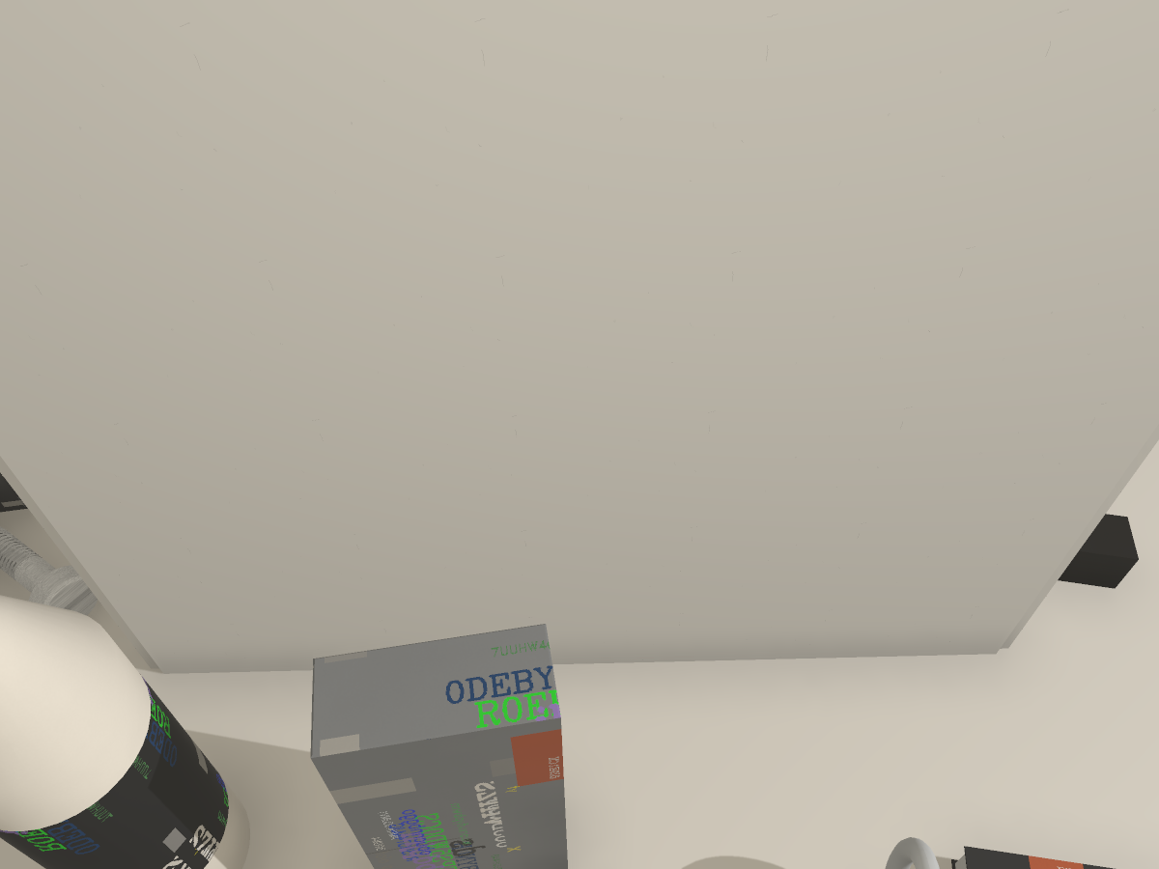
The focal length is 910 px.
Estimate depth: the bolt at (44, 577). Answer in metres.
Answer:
0.554 meters
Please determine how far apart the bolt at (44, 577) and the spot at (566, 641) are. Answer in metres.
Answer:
0.319 meters
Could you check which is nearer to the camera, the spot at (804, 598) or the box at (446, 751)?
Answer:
the box at (446, 751)
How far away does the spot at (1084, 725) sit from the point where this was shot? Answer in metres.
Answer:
0.529 meters
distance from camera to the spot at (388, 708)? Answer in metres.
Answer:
0.338 meters
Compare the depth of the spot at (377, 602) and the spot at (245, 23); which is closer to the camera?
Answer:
the spot at (245, 23)
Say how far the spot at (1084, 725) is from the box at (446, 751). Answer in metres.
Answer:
0.393 meters
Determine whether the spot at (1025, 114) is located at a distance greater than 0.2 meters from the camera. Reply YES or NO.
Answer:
YES
